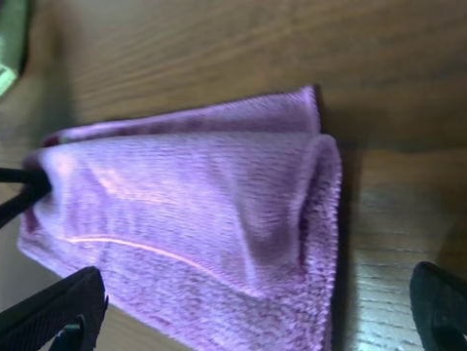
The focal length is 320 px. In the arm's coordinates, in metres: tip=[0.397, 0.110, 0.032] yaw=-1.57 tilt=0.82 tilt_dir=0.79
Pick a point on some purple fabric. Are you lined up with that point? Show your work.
Purple fabric: at (190, 205)
Spot straight below the gripper: (308, 271)
Error right in the image ≈ -0.059 m
Error up in the image ≈ 0.026 m
Image right, in the arm's axes = (cos(yaw), sin(yaw)) = (cos(-1.57), sin(-1.57)) = (0.001, -1.000)
Image up, in the arm's axes = (-sin(yaw), cos(yaw)) = (1.000, 0.001)
Move = error right × image right + error up × image up = -0.059 × (0.001, -1.000) + 0.026 × (1.000, 0.001) = (0.026, 0.059) m
New position = tip + move = (0.397, 0.110) + (0.026, 0.059) = (0.423, 0.169) m
Distance to move = √(0.026² + 0.059²) = 0.064 m
Lined up (within 0.02 m)? 0.064 ≥ 0.02, so no
